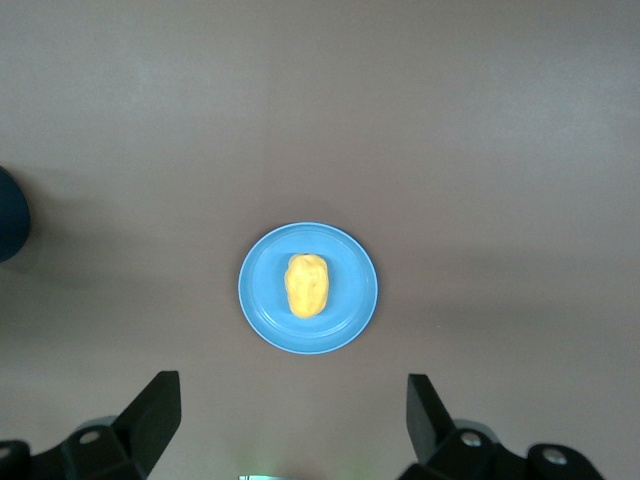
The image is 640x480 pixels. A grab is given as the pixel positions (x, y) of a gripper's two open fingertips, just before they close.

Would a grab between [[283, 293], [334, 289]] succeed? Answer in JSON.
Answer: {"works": true}

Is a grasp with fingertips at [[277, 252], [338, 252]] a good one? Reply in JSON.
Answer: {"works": false, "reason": "slips"}

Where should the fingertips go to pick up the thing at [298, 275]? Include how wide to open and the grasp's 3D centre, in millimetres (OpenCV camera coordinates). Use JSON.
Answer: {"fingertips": [[280, 282], [335, 282]], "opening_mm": 77, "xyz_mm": [-20, 58, 545]}

